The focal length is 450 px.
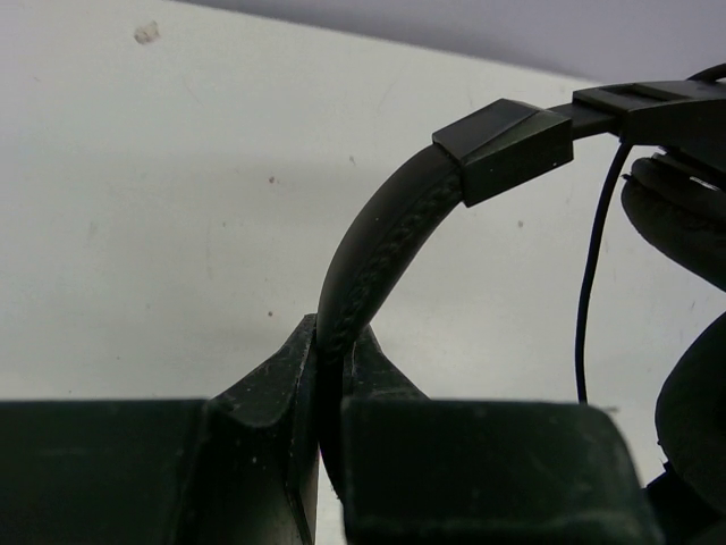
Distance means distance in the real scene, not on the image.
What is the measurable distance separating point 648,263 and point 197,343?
516 mm

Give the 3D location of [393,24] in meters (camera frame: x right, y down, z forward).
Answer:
(0.047, -0.305, 0.534)

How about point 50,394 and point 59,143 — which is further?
point 59,143

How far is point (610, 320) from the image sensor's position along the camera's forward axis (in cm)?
49.9

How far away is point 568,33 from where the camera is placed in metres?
0.527

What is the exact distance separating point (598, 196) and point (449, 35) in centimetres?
26.8

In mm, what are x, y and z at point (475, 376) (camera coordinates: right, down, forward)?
(125, 102, 458)

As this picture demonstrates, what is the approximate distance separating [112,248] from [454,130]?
41.4 centimetres

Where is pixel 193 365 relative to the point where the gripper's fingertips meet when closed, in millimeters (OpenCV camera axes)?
(-145, 66, 266)

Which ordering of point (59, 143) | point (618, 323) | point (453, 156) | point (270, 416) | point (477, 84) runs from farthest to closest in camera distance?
point (477, 84)
point (618, 323)
point (59, 143)
point (453, 156)
point (270, 416)

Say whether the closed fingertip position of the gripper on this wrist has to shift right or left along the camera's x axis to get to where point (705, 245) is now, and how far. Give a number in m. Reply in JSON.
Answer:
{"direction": "right", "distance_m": 0.090}

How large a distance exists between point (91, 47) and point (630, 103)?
0.551 metres

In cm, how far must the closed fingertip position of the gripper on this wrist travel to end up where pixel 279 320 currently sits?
29.8

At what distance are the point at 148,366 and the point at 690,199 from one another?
41.8 centimetres

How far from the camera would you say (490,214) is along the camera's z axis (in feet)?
1.660

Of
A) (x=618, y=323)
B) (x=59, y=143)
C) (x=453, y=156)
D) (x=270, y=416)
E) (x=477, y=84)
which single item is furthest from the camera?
(x=477, y=84)

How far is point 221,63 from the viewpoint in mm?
496

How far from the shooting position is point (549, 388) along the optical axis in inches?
18.41

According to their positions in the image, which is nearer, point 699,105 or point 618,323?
point 699,105

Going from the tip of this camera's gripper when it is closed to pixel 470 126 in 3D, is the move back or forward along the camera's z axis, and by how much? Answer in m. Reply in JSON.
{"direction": "back", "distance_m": 0.047}

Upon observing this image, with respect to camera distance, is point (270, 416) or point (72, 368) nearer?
point (270, 416)

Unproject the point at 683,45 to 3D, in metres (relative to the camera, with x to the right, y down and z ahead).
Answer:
(0.399, -0.280, 0.535)

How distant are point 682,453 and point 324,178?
398 millimetres

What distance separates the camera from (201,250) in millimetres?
442

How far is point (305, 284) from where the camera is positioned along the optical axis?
17.76 inches

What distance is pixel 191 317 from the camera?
0.425 m

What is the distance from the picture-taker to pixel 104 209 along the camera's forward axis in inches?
17.14
